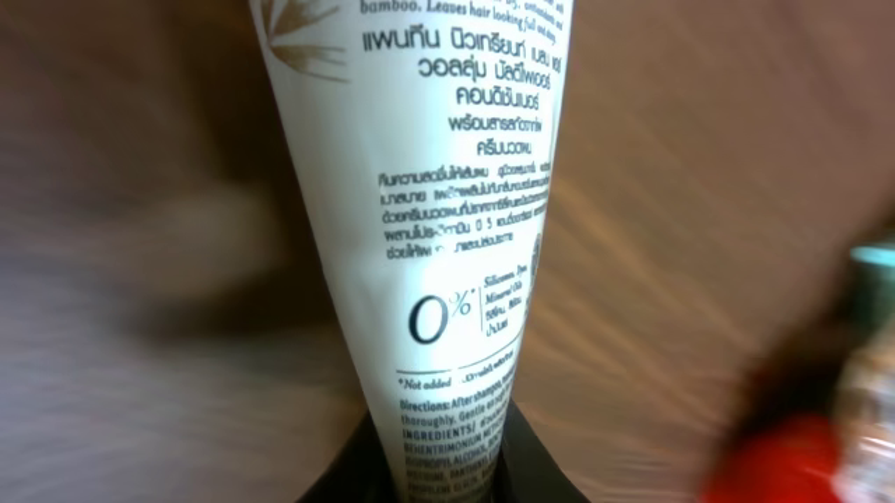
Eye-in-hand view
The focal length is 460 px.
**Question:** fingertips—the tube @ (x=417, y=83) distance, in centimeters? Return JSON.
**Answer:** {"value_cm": 6.7}

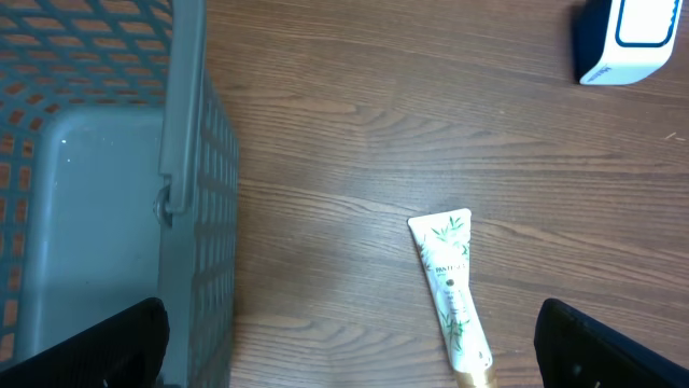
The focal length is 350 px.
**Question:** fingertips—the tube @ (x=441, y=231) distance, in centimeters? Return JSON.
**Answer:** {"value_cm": 36.0}

